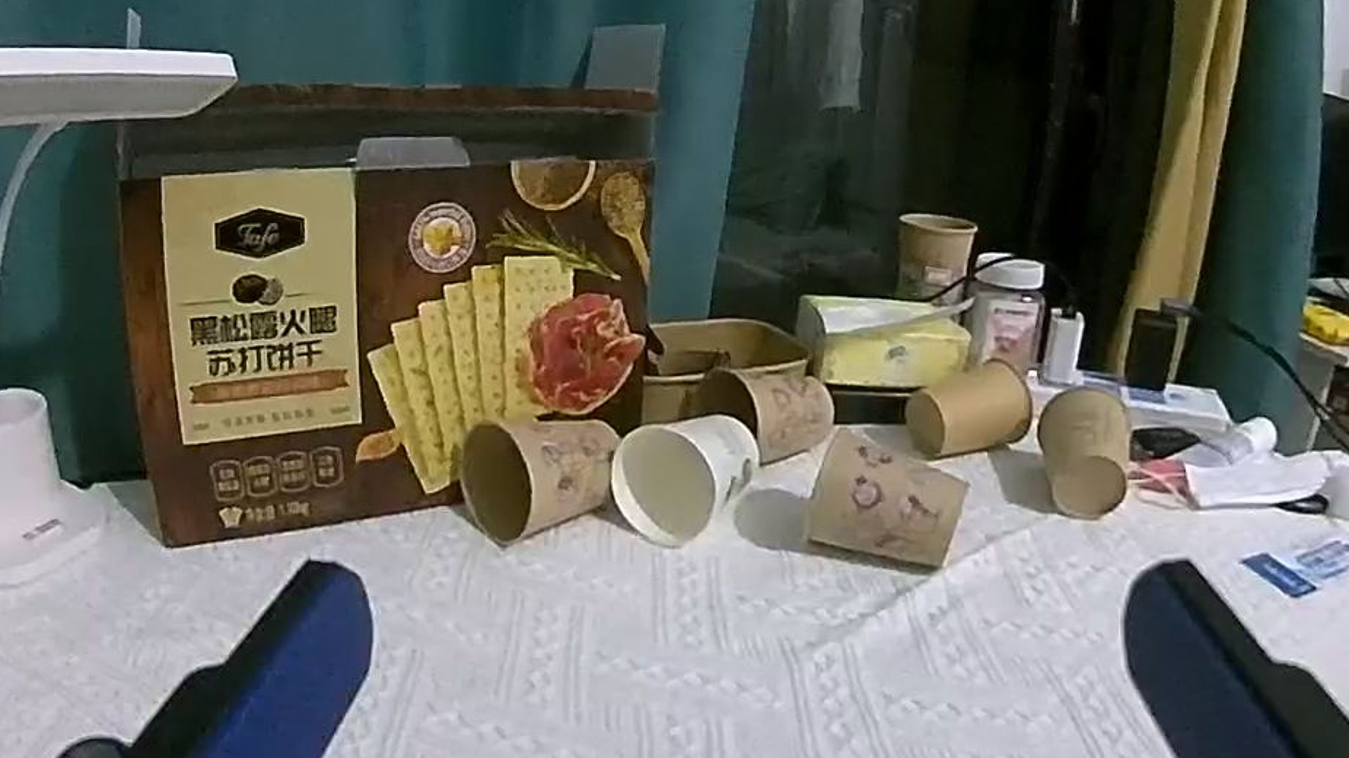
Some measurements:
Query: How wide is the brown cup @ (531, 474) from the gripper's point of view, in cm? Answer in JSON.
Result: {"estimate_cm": 6.4}
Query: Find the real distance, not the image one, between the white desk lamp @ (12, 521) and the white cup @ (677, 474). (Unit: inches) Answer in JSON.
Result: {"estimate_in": 16.3}
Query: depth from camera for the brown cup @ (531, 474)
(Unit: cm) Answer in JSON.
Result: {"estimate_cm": 49.0}
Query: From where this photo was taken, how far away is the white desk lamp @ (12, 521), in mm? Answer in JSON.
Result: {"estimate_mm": 381}
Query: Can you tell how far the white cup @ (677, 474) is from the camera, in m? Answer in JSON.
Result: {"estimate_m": 0.532}
